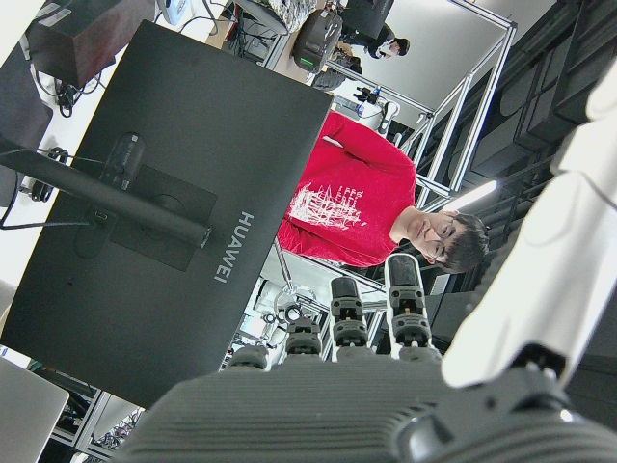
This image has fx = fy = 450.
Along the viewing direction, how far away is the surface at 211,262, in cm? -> 64.2 cm.
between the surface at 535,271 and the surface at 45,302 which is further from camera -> The surface at 45,302.
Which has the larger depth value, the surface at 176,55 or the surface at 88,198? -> The surface at 176,55.
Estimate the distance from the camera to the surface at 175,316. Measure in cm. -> 64.1 cm.
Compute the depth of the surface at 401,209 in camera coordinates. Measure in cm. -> 172.6 cm.
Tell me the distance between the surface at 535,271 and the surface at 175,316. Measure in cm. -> 61.1 cm.
